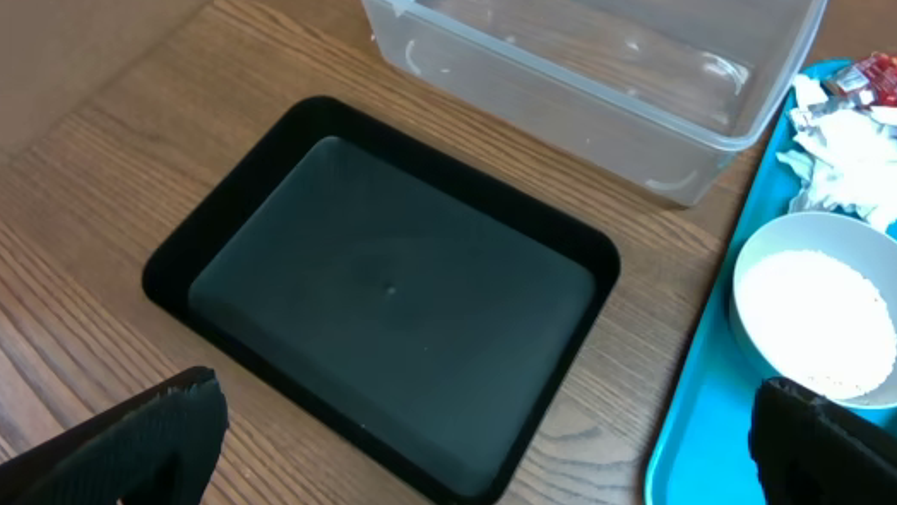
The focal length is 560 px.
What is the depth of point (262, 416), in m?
0.350
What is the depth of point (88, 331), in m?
0.385
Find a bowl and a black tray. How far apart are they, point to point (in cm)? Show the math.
Bowl: pixel (827, 233), depth ≈ 36.0 cm
Black tray: pixel (398, 286), depth ≈ 39.0 cm
Gap across the image ≈ 28.7 cm
Depth gap = 39.0 - 36.0 = 3.0 cm
Distance = sqrt(gap across the image^2 + depth gap^2) = sqrt(28.7^2 + 3.0^2) = 28.9 cm
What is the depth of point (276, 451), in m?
0.341
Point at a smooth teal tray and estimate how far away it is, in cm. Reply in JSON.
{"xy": [702, 475], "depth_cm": 32.5}
